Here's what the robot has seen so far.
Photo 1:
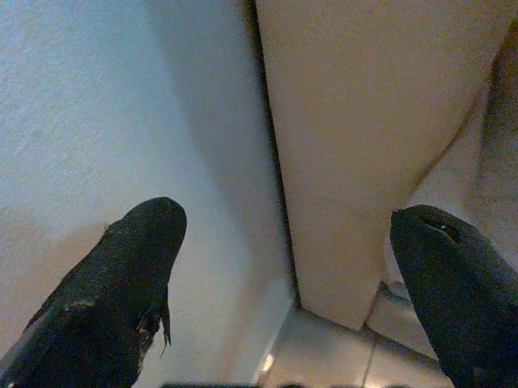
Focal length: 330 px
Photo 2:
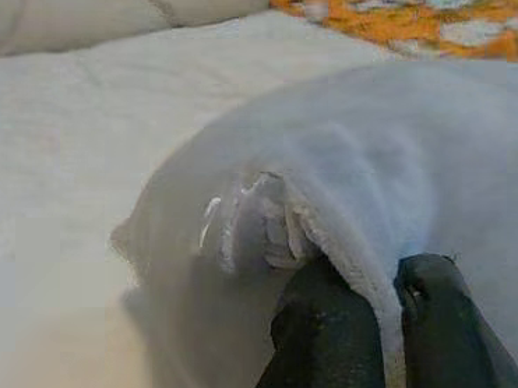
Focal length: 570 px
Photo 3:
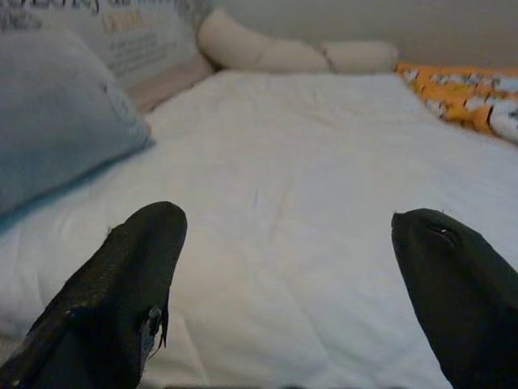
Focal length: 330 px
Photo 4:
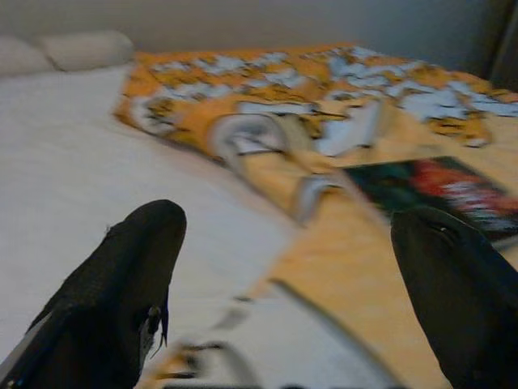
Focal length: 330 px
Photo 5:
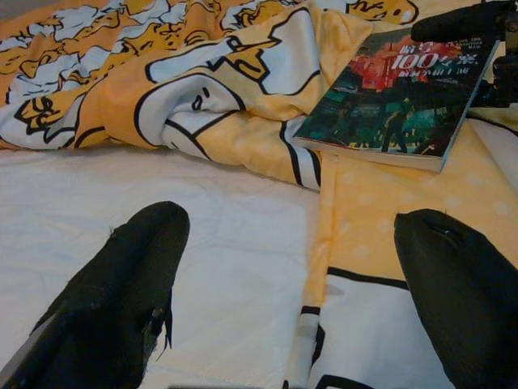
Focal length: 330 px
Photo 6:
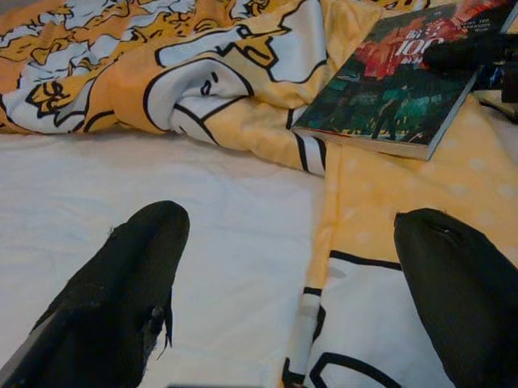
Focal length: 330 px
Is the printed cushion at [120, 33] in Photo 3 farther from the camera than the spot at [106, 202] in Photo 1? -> Yep
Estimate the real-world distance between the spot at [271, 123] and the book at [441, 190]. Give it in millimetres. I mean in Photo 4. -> 218mm
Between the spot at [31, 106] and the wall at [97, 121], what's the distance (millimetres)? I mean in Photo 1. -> 29mm
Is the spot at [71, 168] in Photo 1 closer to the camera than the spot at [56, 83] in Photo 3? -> Yep
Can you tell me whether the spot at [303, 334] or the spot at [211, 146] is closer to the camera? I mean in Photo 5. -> The spot at [303, 334]
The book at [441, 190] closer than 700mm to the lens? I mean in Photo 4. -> Yep
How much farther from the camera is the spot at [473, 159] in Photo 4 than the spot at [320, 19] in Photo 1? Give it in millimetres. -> 264mm
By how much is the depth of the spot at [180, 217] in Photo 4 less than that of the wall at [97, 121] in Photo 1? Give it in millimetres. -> 52mm
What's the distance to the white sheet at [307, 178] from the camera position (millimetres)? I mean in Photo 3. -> 543mm
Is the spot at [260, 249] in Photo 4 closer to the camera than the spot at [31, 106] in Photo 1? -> Nope
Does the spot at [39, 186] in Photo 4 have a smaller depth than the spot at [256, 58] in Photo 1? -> Nope
